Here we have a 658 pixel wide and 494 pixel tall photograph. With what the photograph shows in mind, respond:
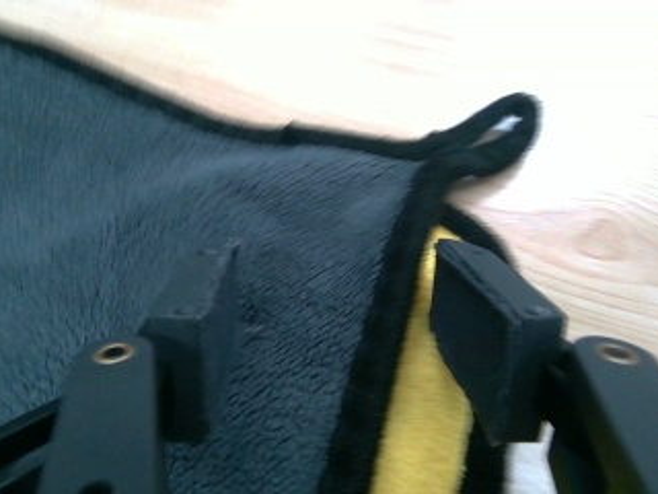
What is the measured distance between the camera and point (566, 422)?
0.214 ft

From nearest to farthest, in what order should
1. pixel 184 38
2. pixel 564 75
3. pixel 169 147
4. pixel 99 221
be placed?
pixel 99 221 < pixel 169 147 < pixel 564 75 < pixel 184 38

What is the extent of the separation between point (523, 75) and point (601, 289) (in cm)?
8.7

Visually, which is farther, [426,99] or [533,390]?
[426,99]

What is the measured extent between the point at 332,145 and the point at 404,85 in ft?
0.154

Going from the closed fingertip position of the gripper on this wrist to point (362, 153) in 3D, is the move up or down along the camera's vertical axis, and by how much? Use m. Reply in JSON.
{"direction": "up", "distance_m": 0.034}

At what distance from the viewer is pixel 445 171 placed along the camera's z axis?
123 millimetres

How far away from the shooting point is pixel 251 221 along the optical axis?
0.379ft

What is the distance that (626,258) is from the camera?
127mm

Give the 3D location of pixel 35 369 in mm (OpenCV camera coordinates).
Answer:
(-65, 27, 94)

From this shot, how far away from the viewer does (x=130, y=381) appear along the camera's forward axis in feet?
0.194

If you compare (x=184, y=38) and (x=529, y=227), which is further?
(x=184, y=38)

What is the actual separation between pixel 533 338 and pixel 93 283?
0.314 ft

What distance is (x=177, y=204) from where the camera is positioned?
0.120m

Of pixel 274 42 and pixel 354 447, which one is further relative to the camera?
pixel 274 42

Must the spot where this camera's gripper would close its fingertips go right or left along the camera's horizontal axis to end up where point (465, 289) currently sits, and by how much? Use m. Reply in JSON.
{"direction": "right", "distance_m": 0.023}

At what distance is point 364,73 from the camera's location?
171mm

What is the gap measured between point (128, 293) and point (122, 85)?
10.2 centimetres

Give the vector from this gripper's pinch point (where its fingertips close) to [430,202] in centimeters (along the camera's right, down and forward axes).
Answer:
(2.4, -1.7, 0.1)

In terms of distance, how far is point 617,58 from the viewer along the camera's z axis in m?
0.171

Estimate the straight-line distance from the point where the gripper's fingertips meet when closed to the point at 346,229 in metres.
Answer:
0.011

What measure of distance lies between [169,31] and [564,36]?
16.2 cm

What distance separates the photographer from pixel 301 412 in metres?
0.086

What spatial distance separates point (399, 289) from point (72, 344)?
0.074m

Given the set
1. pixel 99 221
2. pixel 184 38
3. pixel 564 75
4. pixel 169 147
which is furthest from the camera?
pixel 184 38

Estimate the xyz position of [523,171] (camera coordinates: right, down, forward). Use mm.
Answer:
(60, -23, 143)

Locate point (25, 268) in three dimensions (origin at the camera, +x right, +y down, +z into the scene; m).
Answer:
(-0.078, 0.006, 0.109)
